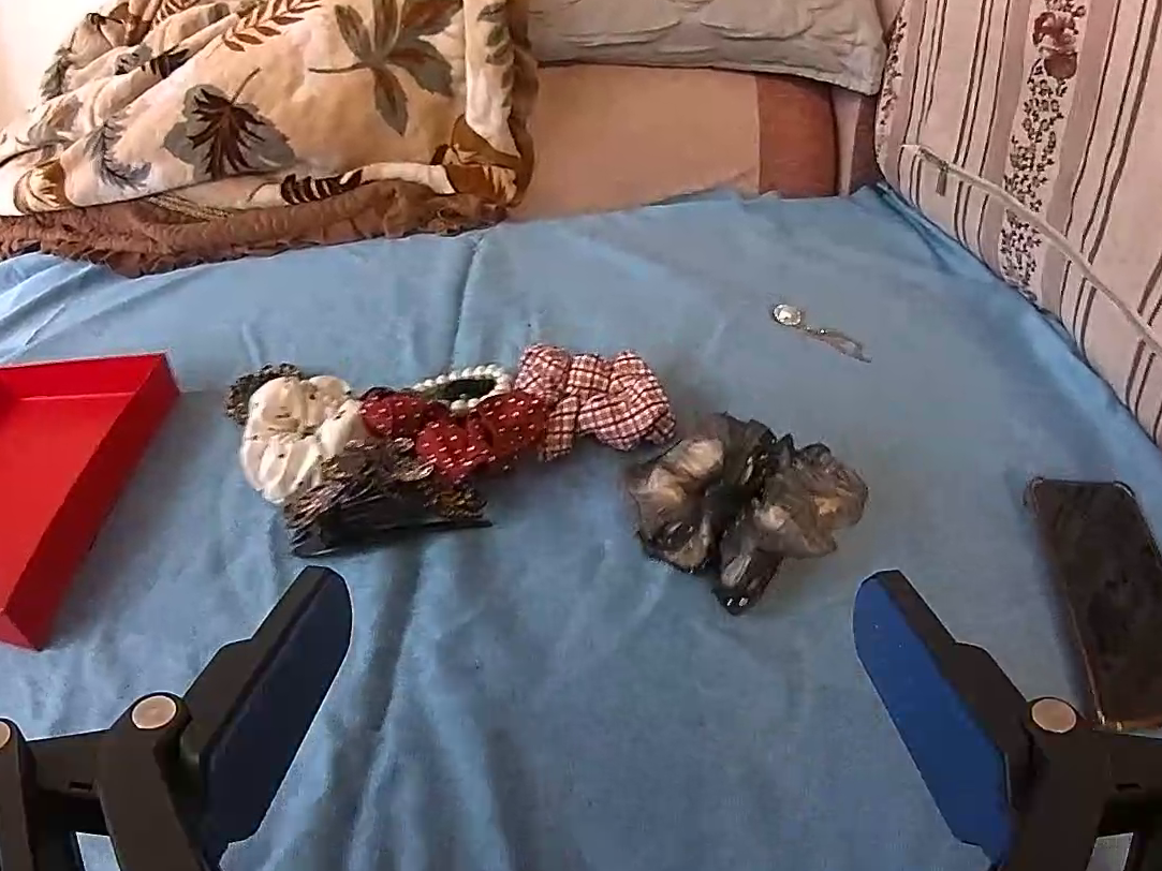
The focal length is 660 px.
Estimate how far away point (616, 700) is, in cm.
23.8
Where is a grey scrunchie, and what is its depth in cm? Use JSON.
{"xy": [748, 506], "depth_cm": 25.8}
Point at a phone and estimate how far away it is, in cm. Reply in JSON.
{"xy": [1120, 602], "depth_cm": 23.3}
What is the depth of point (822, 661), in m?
0.245
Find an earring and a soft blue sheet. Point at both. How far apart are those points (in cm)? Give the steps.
Earring: at (813, 328), depth ≈ 44.9 cm
Soft blue sheet: at (570, 773), depth ≈ 21.2 cm
Difference in the image plane ≈ 24.4 cm
Depth difference = 44.9 − 21.2 = 23.7 cm
Straight-line distance = √(difference in the image plane² + depth difference²) = √(24.4² + 23.7²) = 34.0 cm
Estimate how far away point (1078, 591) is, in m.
0.246
